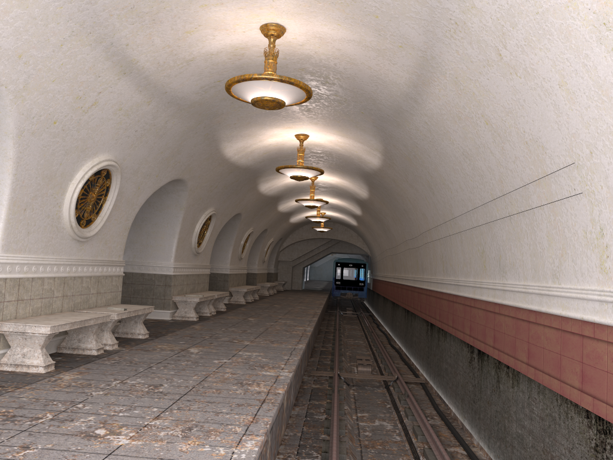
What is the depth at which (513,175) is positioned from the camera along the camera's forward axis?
17.7 feet

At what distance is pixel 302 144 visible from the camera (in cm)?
1095

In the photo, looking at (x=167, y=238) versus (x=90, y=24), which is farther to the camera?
(x=167, y=238)

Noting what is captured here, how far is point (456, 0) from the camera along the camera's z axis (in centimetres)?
425

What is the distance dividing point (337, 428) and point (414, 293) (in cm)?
680

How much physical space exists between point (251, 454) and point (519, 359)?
11.1 feet

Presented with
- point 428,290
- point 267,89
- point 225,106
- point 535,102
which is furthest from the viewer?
point 428,290

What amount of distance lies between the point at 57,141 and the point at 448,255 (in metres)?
6.48

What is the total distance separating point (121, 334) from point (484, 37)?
6.90 m

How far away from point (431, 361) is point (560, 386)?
6918mm

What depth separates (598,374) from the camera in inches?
155

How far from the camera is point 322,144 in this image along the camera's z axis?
1157 cm

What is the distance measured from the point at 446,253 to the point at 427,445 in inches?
138

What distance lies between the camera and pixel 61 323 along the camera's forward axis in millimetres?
5881

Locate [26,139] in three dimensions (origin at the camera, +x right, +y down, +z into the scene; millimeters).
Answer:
(-2943, -945, 5571)

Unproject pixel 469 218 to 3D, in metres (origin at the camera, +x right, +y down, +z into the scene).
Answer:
(2.31, -0.17, 7.51)

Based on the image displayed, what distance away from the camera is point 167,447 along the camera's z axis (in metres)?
3.59

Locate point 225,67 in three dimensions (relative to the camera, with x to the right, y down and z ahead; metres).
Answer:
(-1.08, -2.18, 7.12)

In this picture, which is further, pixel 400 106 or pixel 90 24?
pixel 400 106

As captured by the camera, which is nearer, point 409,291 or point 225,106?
point 225,106

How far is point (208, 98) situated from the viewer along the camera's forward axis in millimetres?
7948

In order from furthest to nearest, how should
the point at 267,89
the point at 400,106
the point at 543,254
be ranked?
the point at 400,106
the point at 267,89
the point at 543,254
